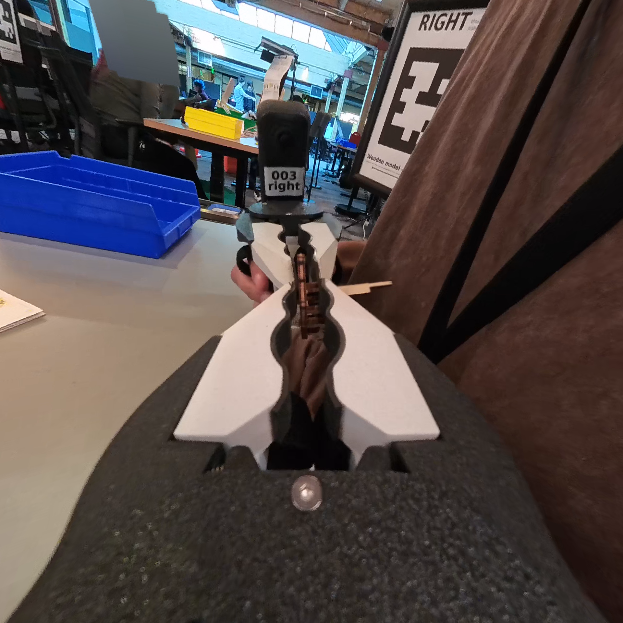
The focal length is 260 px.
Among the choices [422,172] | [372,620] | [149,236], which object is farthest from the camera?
[149,236]

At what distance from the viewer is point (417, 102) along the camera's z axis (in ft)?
1.581

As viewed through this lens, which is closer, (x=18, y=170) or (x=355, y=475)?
(x=355, y=475)

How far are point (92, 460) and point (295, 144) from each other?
31.5cm

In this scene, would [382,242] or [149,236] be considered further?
[149,236]

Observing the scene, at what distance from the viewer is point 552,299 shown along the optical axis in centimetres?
11.6

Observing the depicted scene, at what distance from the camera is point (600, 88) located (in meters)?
0.119

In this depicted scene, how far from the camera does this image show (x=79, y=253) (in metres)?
0.445

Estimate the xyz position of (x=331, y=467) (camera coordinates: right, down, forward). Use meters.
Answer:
(0.018, 0.140, 0.235)

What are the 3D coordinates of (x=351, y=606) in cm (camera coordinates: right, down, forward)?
(0.6, 4.3, 3.8)

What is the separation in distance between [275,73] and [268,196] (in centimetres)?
265.5

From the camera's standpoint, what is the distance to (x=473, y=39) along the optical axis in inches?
8.35

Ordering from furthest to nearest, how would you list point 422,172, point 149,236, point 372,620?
point 149,236 → point 422,172 → point 372,620

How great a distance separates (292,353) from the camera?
15.02 inches

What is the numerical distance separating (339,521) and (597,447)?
106mm

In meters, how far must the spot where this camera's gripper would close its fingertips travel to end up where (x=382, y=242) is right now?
0.127

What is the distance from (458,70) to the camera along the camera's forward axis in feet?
0.738

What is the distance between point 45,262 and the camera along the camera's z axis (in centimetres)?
40.5

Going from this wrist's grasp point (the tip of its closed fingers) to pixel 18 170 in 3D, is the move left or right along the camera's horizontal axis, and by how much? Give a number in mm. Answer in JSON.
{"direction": "left", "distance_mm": 527}

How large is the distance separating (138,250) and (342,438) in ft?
1.738

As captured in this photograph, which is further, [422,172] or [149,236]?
[149,236]

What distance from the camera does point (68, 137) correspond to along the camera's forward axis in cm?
263.0

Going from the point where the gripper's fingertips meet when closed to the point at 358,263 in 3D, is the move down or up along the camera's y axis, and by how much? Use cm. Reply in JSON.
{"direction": "up", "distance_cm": 3.3}

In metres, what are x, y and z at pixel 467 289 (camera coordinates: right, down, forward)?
(0.099, -0.014, 0.167)

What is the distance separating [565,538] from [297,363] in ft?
0.949

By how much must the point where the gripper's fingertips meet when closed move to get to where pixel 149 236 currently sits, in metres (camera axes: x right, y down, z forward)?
(-0.281, -0.116, 0.300)

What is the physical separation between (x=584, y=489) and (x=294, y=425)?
216 millimetres
